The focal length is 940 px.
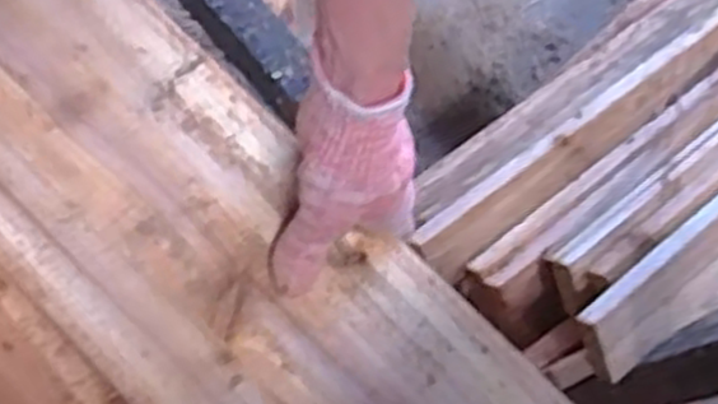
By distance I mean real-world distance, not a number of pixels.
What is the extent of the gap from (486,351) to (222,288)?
162mm

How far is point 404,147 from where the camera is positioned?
526 millimetres

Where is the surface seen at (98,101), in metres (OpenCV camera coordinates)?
(-0.161, -0.063, 0.567)

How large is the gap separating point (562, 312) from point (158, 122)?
42.2 cm

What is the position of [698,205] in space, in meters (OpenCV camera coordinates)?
(0.278, 0.005, 0.848)

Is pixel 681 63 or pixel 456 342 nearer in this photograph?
pixel 456 342

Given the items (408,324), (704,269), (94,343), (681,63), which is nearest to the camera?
(94,343)

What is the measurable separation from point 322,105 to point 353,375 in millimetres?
162

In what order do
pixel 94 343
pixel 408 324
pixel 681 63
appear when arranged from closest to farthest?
pixel 94 343 → pixel 408 324 → pixel 681 63

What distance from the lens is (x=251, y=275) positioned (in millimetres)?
555

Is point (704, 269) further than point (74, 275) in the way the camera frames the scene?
Yes

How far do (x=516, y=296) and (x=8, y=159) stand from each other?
467 millimetres

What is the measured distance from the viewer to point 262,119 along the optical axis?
1.933ft

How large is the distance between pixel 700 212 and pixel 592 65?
224 mm

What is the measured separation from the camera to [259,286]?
1.816ft

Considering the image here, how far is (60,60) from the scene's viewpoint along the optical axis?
0.57 metres

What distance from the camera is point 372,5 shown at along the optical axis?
44.6cm

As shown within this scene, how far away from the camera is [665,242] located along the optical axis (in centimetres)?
80.9

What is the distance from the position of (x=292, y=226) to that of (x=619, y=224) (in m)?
0.39

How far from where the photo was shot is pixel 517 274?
32.97 inches

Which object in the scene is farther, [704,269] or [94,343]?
[704,269]

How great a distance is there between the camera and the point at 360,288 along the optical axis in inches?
22.43

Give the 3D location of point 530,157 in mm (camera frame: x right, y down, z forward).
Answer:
(144, -37, 857)
